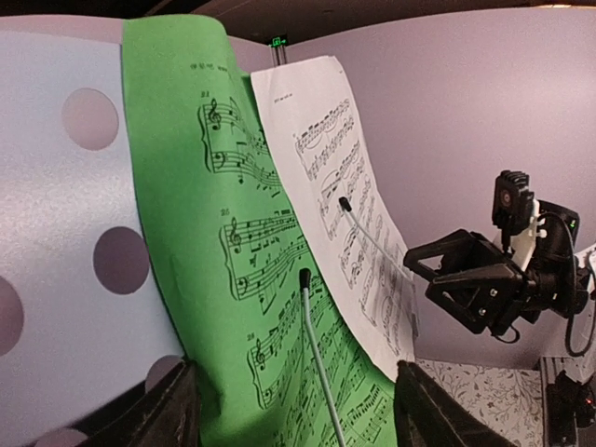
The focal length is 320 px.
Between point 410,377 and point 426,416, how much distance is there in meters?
0.01

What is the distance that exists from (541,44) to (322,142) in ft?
2.30

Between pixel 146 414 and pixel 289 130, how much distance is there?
0.16 m

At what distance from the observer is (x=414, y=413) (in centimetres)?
7.6

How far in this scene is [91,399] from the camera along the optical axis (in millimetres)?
60

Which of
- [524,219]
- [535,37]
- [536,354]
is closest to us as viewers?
[524,219]

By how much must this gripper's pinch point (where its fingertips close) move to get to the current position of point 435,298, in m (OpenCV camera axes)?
(0.115, 0.013, 0.145)

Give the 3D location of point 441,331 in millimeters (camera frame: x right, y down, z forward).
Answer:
(426, 324, 816)

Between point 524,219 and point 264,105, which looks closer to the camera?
point 264,105

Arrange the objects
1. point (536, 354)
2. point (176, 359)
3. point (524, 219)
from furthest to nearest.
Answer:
point (536, 354)
point (524, 219)
point (176, 359)

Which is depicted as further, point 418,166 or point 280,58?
point 280,58

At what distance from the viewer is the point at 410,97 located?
0.71 metres

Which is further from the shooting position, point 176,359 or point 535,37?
point 535,37

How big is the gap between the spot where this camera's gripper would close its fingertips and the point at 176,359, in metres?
0.04

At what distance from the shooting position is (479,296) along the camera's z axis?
0.24 m

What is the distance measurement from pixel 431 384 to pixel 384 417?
17.3 centimetres

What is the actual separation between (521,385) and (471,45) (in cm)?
87.1

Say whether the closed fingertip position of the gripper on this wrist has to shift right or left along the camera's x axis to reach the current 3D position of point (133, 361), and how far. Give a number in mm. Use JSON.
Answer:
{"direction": "left", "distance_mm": 44}

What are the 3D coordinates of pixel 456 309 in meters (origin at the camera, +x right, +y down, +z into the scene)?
(0.137, 0.077, 0.239)

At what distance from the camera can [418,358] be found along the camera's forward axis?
84.0 centimetres

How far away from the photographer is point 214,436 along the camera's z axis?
91mm

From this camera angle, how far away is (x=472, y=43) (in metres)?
0.59

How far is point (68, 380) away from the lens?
0.06m

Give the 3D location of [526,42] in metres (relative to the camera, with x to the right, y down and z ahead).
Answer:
(0.532, -0.407, 0.516)

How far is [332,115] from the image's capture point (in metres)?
0.25

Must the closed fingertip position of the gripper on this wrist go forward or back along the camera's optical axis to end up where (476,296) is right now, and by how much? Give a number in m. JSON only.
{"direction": "forward", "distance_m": 0.145}

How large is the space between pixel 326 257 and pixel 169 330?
0.12 metres
